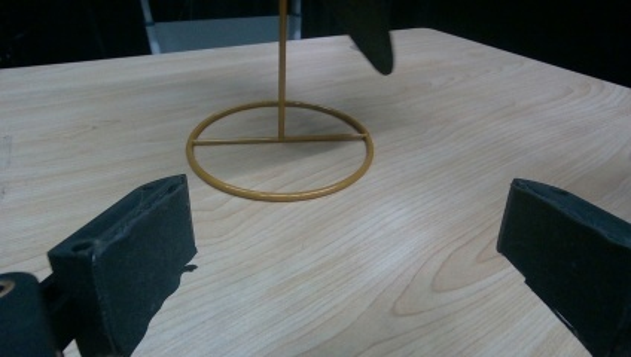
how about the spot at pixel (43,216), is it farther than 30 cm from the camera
no
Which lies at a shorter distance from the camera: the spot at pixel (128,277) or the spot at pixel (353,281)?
The spot at pixel (128,277) sits closer.
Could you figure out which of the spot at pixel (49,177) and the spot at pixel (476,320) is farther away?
Farther: the spot at pixel (49,177)
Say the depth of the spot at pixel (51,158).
About 25.1 cm.
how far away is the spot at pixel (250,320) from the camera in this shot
Approximately 15.4 cm.
